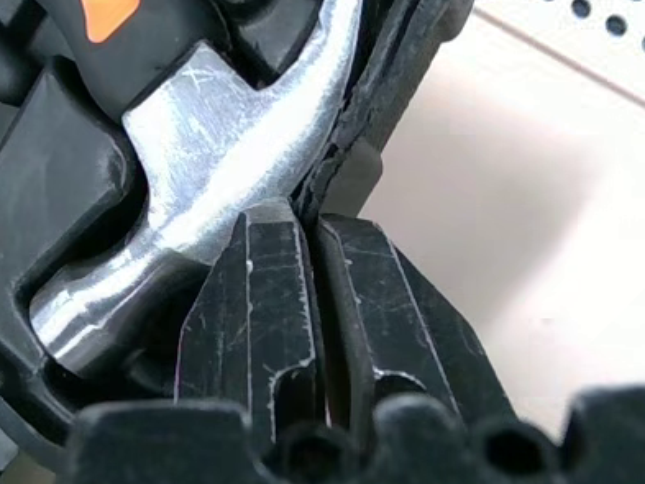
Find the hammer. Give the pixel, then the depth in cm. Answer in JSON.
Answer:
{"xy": [209, 133], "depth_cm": 12.1}

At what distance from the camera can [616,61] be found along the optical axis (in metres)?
0.220

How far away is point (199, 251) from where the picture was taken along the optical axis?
12.4cm

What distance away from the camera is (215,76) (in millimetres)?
120

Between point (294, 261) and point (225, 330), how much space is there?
0.050ft

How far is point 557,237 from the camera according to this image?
216 millimetres

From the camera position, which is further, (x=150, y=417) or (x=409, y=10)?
(x=409, y=10)

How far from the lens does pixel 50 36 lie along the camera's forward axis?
0.146m

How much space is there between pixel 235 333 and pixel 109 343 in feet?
0.224

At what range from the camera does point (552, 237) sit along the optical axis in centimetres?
21.6

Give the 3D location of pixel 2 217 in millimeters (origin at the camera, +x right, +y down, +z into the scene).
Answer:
(-71, -5, 137)

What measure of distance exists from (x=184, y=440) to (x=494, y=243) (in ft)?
0.553

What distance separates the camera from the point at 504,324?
19.5 centimetres

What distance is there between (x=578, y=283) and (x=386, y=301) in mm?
147

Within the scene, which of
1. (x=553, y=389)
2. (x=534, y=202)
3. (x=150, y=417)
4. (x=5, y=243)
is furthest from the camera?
(x=534, y=202)

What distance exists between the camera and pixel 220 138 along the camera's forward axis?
12.1cm

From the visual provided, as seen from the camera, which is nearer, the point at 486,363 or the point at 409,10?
the point at 486,363

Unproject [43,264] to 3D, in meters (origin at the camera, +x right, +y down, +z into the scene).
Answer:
(-0.060, 0.005, 0.133)
